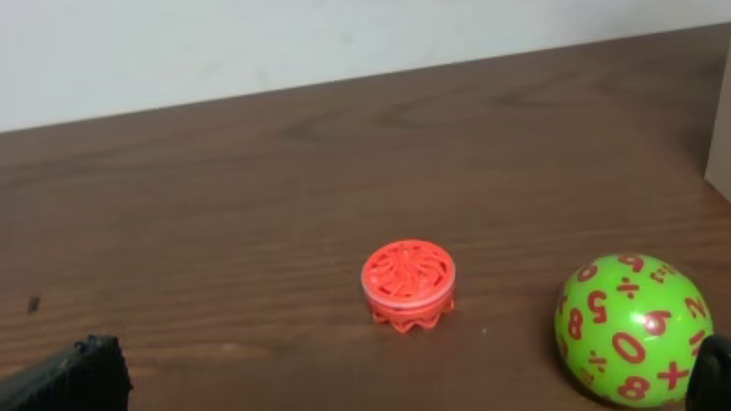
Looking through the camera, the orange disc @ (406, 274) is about 12.6 in away.
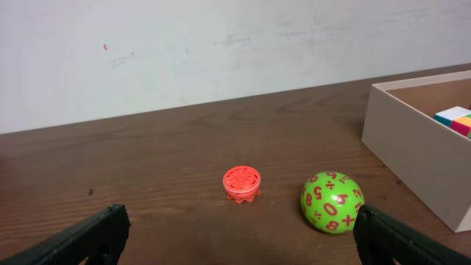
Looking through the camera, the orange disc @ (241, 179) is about 12.6 in away.
